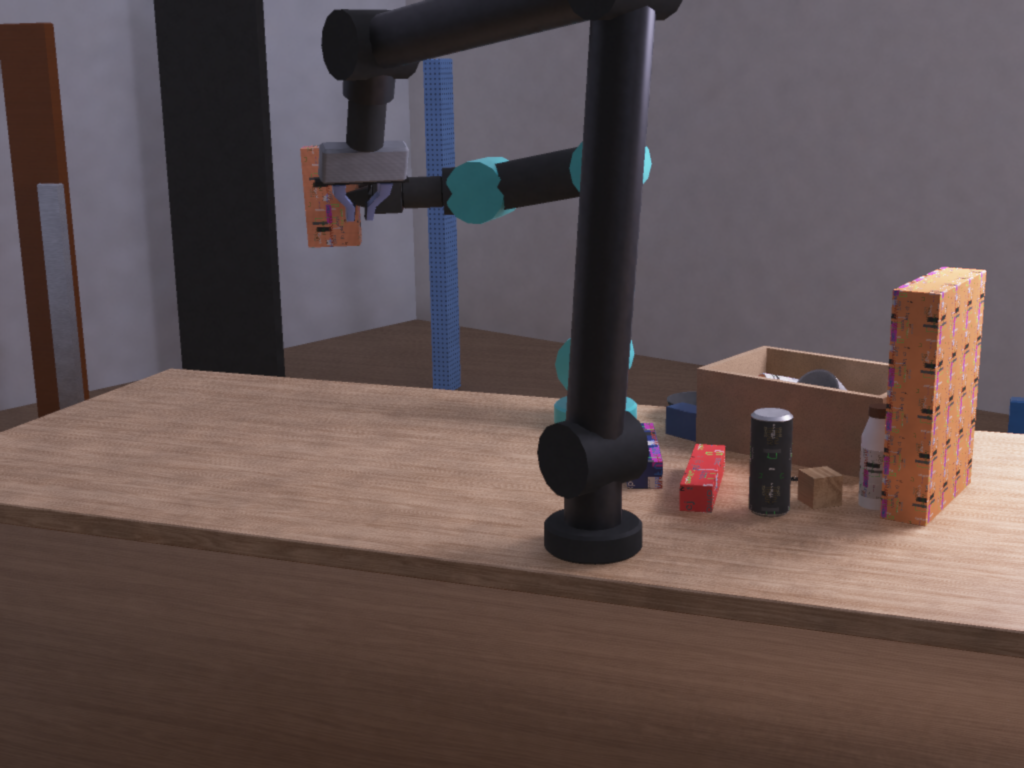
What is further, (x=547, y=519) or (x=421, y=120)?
(x=421, y=120)

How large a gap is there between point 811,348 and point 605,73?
11.782 feet

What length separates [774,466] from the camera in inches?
65.67

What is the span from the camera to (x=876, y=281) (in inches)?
181.83

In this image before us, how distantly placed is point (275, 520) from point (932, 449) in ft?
2.76

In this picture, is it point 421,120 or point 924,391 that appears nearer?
point 924,391

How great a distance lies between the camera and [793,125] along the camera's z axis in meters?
4.71

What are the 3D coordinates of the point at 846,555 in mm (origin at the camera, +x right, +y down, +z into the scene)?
(398, 204, 1556)

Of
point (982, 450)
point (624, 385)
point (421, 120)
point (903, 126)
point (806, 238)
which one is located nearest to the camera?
point (624, 385)

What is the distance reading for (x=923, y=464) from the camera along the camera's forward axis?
1631 mm

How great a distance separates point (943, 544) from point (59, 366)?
123.28 inches

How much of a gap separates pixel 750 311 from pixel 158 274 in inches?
89.94

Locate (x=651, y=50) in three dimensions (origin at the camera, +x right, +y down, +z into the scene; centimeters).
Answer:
(15.0, -35.8, 140.5)

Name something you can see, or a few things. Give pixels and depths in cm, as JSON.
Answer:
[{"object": "box", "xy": [681, 421], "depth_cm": 203.9}]

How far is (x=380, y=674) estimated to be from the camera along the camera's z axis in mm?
2605

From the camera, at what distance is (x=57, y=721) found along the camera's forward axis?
2.44 m

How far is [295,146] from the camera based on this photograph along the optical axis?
5.49m

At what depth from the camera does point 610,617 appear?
2.85 m
